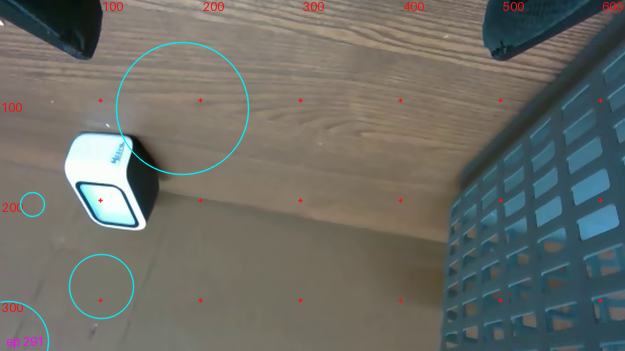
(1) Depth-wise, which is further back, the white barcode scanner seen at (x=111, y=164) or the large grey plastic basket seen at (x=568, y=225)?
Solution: The white barcode scanner
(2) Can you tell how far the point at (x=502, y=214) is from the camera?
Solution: 12.0 inches
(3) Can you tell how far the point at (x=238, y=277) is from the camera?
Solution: 22.6 inches
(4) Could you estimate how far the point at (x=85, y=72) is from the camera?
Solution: 14.6 inches
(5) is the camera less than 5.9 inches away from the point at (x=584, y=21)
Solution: No
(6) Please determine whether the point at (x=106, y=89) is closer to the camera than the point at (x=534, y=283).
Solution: No
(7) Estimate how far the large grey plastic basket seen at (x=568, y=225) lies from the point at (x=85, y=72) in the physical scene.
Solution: 17.5 inches
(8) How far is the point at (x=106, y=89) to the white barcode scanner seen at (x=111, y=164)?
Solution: 4.0 inches
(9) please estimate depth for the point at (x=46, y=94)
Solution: 16.2 inches
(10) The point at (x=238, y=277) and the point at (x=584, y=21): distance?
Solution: 20.3 inches
